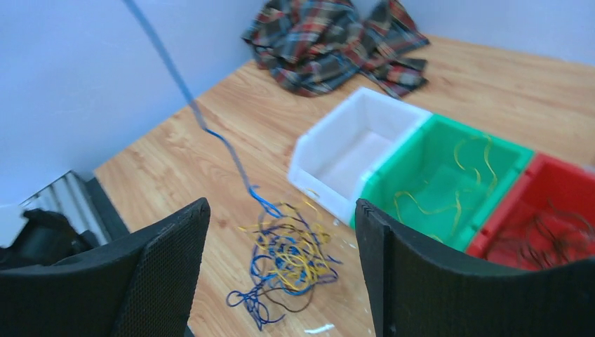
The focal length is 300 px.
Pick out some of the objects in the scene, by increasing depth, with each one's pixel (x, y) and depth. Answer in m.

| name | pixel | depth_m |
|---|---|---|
| red bin | [546, 220] | 0.343 |
| yellow string | [457, 206] | 0.387 |
| green bin | [448, 177] | 0.416 |
| white bin | [332, 163] | 0.482 |
| plaid cloth | [311, 48] | 0.652 |

